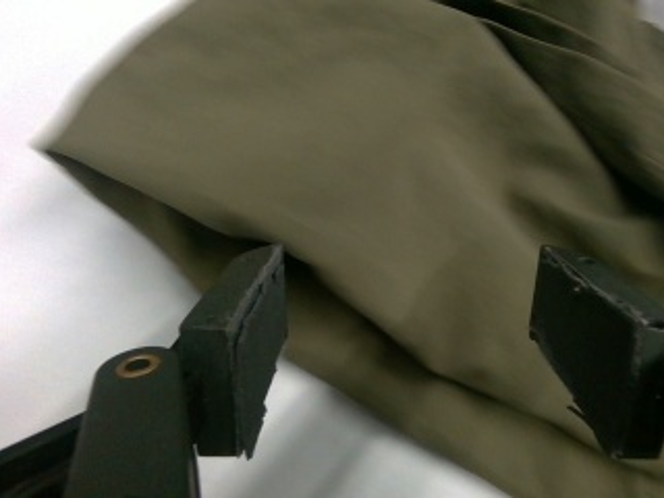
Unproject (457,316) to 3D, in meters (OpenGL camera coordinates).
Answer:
(0.038, -0.021, -0.135)

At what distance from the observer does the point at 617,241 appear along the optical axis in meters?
0.161

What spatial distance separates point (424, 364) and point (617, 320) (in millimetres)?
67

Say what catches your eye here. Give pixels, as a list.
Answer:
- garment (430,177)

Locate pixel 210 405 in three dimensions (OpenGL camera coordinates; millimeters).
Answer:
(-18, -24, -70)

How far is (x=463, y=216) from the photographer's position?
0.515 ft

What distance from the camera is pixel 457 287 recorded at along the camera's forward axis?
0.141 m

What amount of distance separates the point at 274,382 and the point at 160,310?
0.145 ft

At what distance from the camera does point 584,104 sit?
0.180m

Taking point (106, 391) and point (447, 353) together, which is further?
point (447, 353)

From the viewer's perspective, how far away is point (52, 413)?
131 mm

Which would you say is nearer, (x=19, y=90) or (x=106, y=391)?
(x=106, y=391)

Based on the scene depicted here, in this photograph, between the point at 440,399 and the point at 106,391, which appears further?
the point at 440,399

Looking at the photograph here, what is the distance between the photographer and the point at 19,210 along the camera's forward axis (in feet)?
0.529

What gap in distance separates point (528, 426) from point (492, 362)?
0.022m

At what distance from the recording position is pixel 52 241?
15.7 centimetres

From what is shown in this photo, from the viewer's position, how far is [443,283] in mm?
141

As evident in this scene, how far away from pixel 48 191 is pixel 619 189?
0.217 m
